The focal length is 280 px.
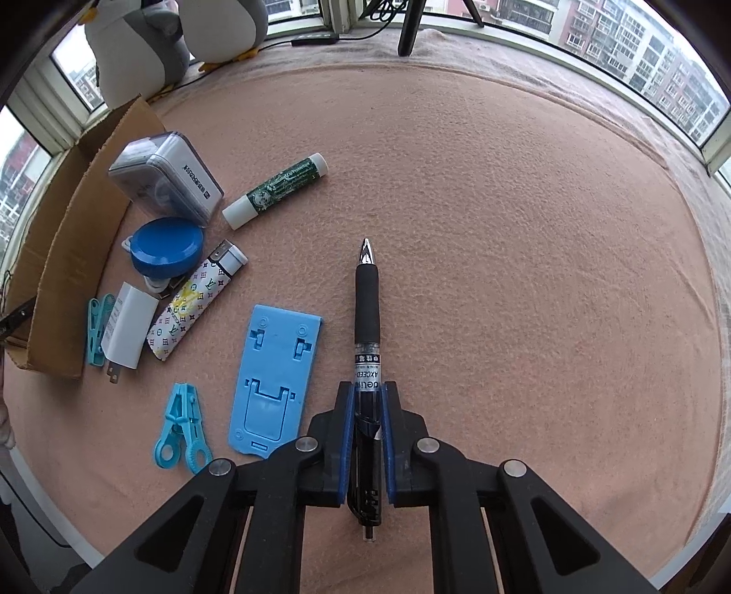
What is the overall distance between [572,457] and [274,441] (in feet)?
0.532

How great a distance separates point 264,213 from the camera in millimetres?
161

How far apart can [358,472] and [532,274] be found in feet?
0.453

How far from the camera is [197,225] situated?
0.506ft

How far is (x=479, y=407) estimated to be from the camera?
0.125m

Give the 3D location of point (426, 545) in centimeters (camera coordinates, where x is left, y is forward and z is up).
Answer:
(-3.0, 10.5, -11.5)

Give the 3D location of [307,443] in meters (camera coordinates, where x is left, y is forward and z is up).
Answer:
(0.017, 0.075, -0.037)

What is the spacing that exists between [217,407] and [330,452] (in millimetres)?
92

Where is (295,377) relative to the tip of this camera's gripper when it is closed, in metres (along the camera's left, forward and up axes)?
(0.035, -0.001, 0.008)

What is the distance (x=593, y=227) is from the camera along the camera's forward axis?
14.8 cm

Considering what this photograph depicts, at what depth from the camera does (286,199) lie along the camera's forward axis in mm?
162

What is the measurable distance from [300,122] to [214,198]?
97mm

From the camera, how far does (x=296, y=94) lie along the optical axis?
0.652ft

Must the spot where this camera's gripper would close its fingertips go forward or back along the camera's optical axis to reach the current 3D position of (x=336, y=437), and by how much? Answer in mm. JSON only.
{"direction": "back", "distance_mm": 50}

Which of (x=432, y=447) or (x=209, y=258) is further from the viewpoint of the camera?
(x=209, y=258)

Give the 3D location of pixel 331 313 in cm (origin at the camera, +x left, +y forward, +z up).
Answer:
(1.8, 14.2, 0.2)

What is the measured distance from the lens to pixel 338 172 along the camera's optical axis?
0.544ft

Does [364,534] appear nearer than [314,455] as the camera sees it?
No

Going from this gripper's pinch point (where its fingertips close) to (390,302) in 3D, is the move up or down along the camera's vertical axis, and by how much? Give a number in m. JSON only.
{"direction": "up", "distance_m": 0.043}

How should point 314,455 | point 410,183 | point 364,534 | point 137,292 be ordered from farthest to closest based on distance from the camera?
1. point 410,183
2. point 137,292
3. point 364,534
4. point 314,455

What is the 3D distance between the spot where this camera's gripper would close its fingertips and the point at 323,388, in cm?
2.2

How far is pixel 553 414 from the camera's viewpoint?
12.1 centimetres

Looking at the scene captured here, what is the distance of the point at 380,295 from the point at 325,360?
0.139ft

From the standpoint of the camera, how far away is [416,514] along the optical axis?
0.112 m

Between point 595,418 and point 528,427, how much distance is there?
0.052m

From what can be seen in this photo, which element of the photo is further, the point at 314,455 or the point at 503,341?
the point at 503,341

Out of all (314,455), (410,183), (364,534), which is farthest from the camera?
(410,183)
